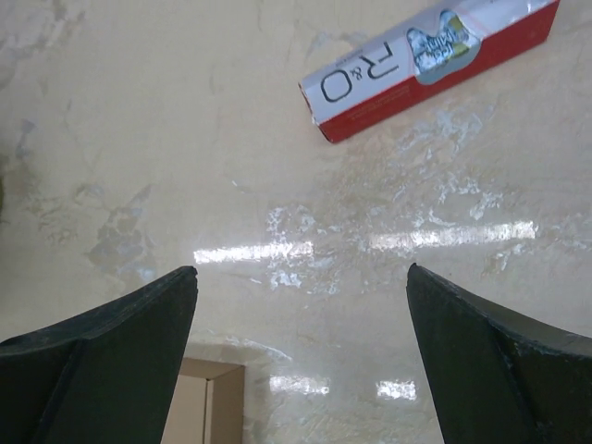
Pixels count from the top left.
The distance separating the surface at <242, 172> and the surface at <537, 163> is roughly 25.2 centimeters.
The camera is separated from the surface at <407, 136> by 30.6 centimeters.
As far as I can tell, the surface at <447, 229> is 28.5 centimeters from the camera.
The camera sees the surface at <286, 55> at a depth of 36.0 centimeters.
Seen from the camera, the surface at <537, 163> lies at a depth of 26.8 centimeters.
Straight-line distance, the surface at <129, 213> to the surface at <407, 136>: 30.6 centimeters.
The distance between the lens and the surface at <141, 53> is 43.5 centimeters.
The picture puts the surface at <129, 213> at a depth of 40.6 centimeters.
